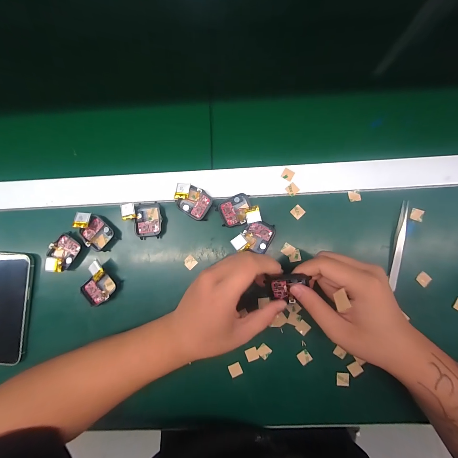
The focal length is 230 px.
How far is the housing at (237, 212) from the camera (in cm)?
30.3
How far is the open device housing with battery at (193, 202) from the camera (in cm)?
31.0
